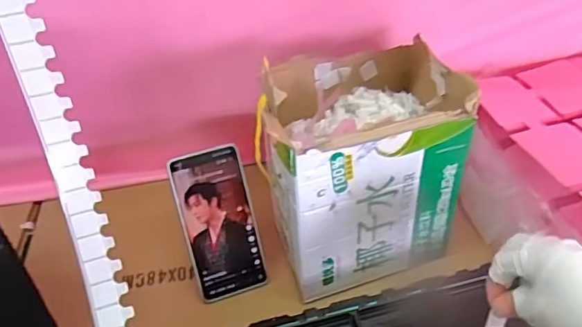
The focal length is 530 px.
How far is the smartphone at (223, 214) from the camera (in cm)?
58.3
